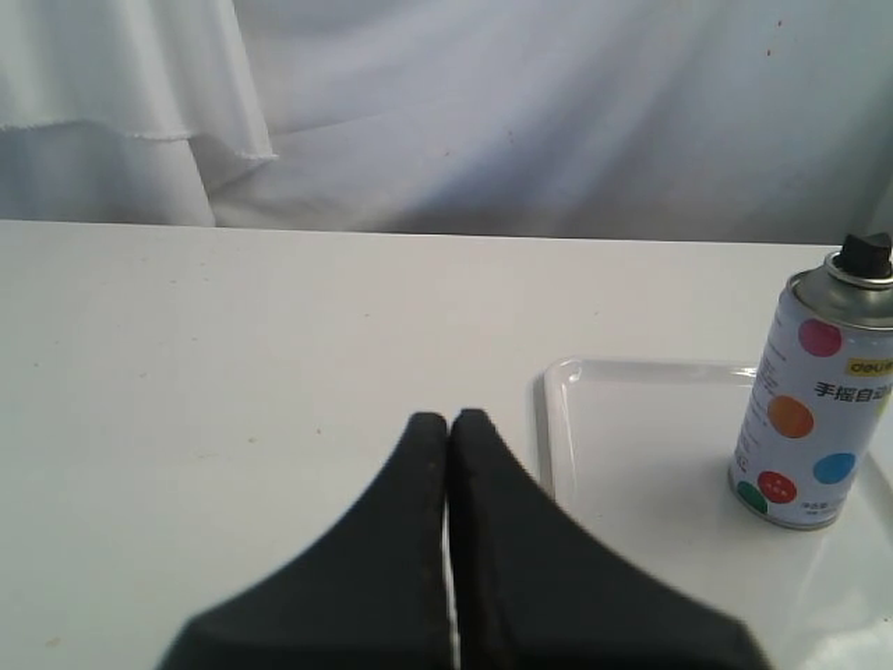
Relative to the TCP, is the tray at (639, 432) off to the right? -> yes
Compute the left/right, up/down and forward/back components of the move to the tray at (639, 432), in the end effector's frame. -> right by 125 millimetres; down by 163 millimetres; forward by 288 millimetres
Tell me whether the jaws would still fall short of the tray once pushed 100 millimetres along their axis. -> yes
